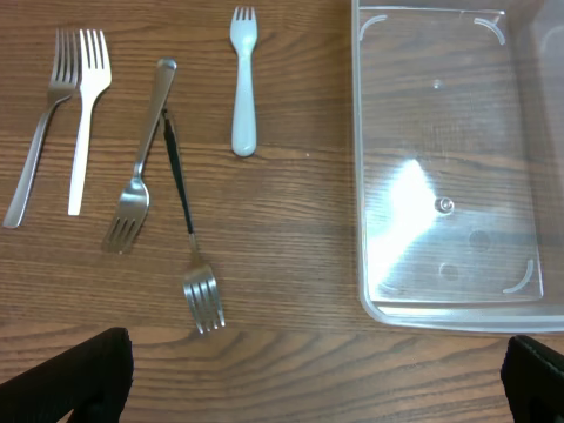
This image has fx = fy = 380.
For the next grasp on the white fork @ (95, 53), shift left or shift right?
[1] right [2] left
2
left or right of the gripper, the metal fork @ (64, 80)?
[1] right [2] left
2
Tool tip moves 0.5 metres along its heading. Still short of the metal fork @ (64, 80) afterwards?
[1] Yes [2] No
2
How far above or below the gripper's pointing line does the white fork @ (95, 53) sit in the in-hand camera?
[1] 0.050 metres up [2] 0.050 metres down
1
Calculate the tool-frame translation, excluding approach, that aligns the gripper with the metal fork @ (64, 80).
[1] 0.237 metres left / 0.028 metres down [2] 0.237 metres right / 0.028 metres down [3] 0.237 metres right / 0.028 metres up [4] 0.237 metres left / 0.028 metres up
4
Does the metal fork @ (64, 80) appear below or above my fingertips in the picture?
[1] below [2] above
2
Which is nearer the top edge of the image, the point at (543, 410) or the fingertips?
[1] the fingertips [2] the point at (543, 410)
1
